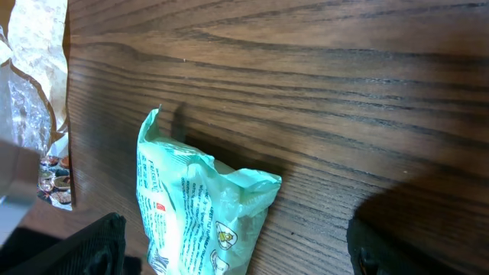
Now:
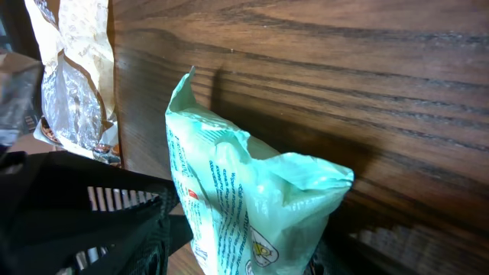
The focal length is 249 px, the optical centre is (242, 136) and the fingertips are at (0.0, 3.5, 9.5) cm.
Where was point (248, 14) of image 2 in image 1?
[197, 32]
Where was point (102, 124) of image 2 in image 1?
[50, 136]
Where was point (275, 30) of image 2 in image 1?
[217, 44]
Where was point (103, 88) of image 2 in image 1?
[55, 98]
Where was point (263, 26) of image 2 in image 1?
[208, 41]
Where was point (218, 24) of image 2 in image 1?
[173, 40]
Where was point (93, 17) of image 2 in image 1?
[48, 30]
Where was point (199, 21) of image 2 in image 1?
[157, 37]
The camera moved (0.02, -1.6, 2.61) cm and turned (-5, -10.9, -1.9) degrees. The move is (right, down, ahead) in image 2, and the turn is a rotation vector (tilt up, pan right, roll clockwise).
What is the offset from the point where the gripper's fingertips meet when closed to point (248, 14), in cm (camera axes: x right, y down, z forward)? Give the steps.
Same point in image 1: (197, 32)
Lens distortion: small
With the camera's turn undone = (197, 32) rotated by (5, 10.9, 1.9) degrees = (248, 7)
Parallax in y = 7 - 14 = -7 px, too small to triangulate
Depth by eye ≈ 8.9 cm
Right of the camera = (x - centre x) × depth / focal length = (248 - 242) × 8.9 / 249 = 0.2 cm
Down from the camera = (y - centre y) × depth / focal length = (14 - 136) × 8.9 / 249 = -4.4 cm
From the fingertips = (right, down, depth) - fingertips = (0.2, -4.4, 8.9) - (0.0, 3.5, 9.5) = (0.2, -7.9, -0.6) cm
Between the fingers? no
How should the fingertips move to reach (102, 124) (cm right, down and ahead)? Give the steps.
Same point in image 1: (50, 136)
Lens distortion: small
With the camera's turn undone = (50, 136) rotated by (5, 10.9, 1.9) degrees = (116, 110)
Parallax in x = 116 - 102 = 14 px
Pixels from centre = 116 - 242 = -126 px
Depth = (focal length × move right - pixels from centre × move ahead) / parallax = (249 × 0.02 - (-126) × 2.61) / 14 = (4.98 - (-328.86)) / 14 = 333.84 / 14 = 23.8 cm
Right of the camera ≈ -13.5 cm
Down from the camera ≈ -1.1 cm
From the fingertips = (right, down, depth) - fingertips = (-13.5, -1.1, 23.8) - (0.0, 3.5, 9.5) = (-13.5, -4.6, 14.3) cm
Between the fingers? no
